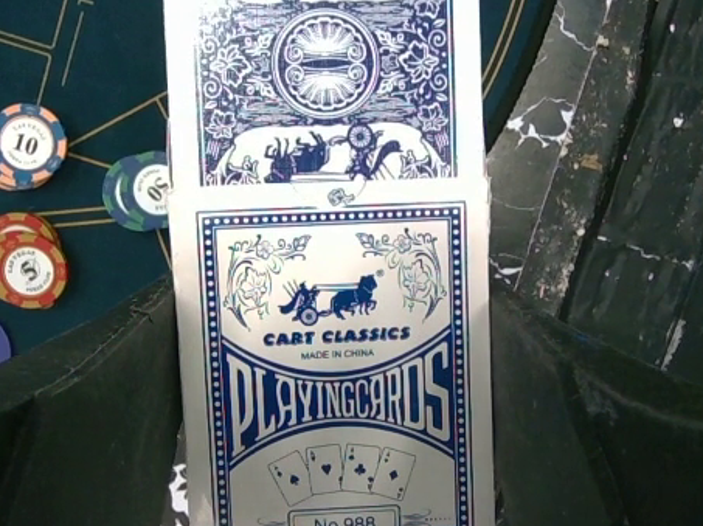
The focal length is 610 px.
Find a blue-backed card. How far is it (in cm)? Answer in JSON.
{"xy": [320, 22], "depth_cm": 12.0}
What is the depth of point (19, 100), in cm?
32.8
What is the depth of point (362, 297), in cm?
12.3
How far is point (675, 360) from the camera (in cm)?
35.6
